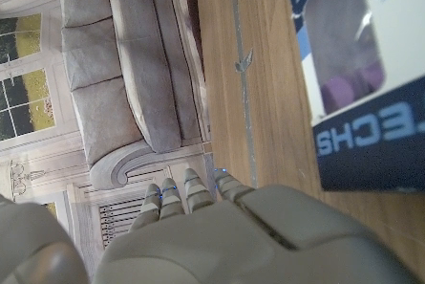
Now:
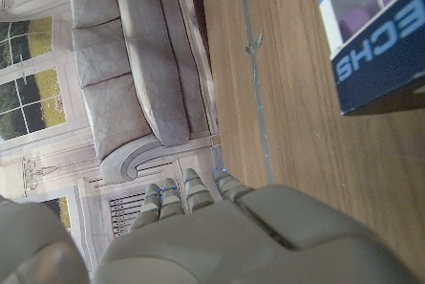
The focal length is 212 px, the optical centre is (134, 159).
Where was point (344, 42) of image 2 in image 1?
[325, 114]
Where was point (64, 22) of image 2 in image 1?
[54, 20]
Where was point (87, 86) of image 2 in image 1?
[77, 89]
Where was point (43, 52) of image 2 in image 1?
[31, 52]
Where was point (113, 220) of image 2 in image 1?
[102, 227]
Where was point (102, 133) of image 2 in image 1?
[92, 138]
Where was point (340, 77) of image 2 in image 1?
[320, 149]
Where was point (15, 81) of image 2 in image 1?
[2, 82]
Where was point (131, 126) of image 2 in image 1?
[122, 131]
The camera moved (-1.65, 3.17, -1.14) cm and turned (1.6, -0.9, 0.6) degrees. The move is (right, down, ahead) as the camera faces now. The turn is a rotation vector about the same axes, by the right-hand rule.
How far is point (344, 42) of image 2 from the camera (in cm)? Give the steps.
Same point in image 1: (325, 114)
Lens distortion: small, but non-square pixels can throw off triangulation
Depth ≈ 9.1 cm
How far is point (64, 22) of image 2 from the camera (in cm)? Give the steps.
Same point in image 1: (54, 20)
Lens distortion: small, but non-square pixels can throw off triangulation
Depth ≈ 66.7 cm
